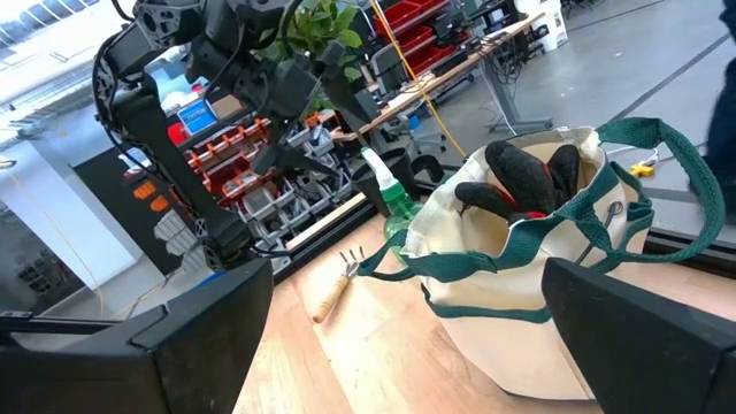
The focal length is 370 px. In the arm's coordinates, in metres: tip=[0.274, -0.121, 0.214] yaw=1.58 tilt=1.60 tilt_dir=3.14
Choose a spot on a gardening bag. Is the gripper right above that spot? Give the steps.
Gardening bag: at (476, 259)
Spot straight below the gripper: below the picture
Error right in the picture ≈ 0.023 m
Error up in the picture ≈ 0.102 m
Picture right, in the arm's axes = (cos(yaw), sin(yaw)) = (cos(1.58), sin(1.58)) = (-0.009, 1.000)
Picture up, in the arm's axes = (-sin(yaw), cos(yaw)) = (-1.000, -0.009)
Move = error right × picture right + error up × picture up = 0.023 × (-0.009, 1.000) + 0.102 × (-1.000, -0.009) = (-0.102, 0.022) m
Goal = tip + move = (0.274, -0.121) + (-0.102, 0.022) = (0.172, -0.099) m
Length of the move = √((-0.102)² + 0.022²) = 0.104 m
Lined up (within 0.02 m)? 0.104 ≥ 0.02, so no
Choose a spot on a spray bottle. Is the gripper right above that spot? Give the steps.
Spray bottle: at (405, 207)
Spot straight below the gripper: below the picture
Error right in the picture ≈ -0.022 m
Error up in the picture ≈ 0.395 m
Picture right, in the arm's axes = (cos(yaw), sin(yaw)) = (cos(1.58), sin(1.58)) = (-0.009, 1.000)
Picture up, in the arm's axes = (-sin(yaw), cos(yaw)) = (-1.000, -0.009)
Move = error right × picture right + error up × picture up = -0.022 × (-0.009, 1.000) + 0.395 × (-1.000, -0.009) = (-0.395, -0.026) m
Goal = tip + move = (0.274, -0.121) + (-0.395, -0.026) = (-0.121, -0.147) m
Length of the move = √((-0.395)² + (-0.026)²) = 0.396 m
Lined up (within 0.02 m)? 0.396 ≥ 0.02, so no
